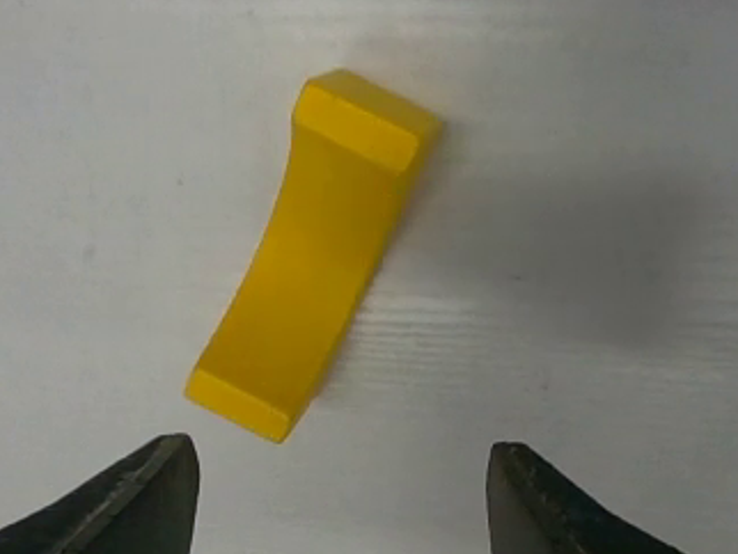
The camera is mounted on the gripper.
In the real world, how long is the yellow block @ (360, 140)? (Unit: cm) 7.7cm
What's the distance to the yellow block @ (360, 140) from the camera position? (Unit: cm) 17.3cm
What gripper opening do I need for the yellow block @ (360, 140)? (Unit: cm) 2.5cm
